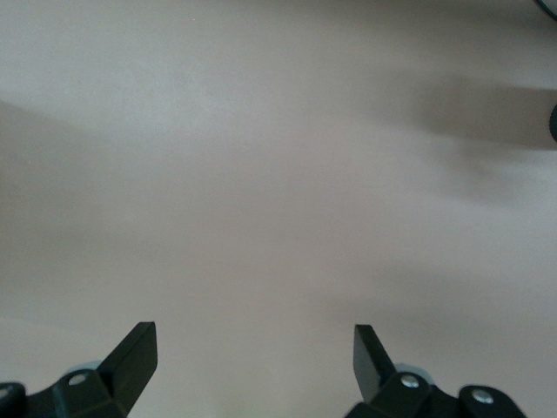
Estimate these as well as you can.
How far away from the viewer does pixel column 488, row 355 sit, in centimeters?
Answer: I'd say 61.0cm.
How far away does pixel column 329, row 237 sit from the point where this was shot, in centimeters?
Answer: Close to 60.1cm.
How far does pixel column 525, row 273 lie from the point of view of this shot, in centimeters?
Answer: The depth is 58.5cm.
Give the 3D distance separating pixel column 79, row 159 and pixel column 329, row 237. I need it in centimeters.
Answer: Estimated: 47.7cm.
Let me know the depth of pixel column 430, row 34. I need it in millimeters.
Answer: The camera is 544mm from pixel column 430, row 34.
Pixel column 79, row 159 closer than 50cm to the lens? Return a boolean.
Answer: False
